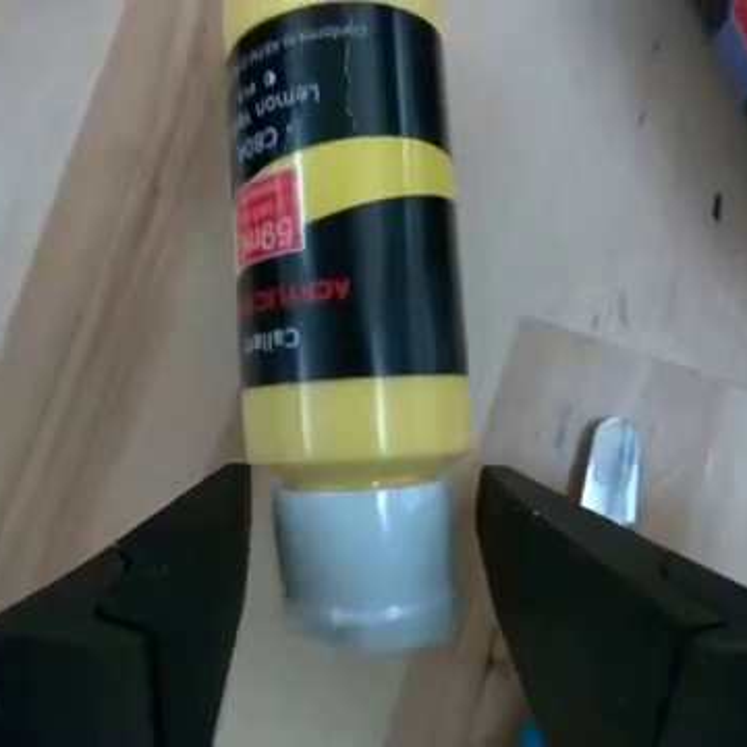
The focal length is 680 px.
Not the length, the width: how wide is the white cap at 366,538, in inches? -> Approximately 1.0 inches
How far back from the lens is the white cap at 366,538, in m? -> Approximately 0.093 meters
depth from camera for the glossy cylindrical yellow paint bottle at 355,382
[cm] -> Approximately 8.9 centimeters
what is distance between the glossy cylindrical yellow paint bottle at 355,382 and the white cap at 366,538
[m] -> Approximately 0.022 meters
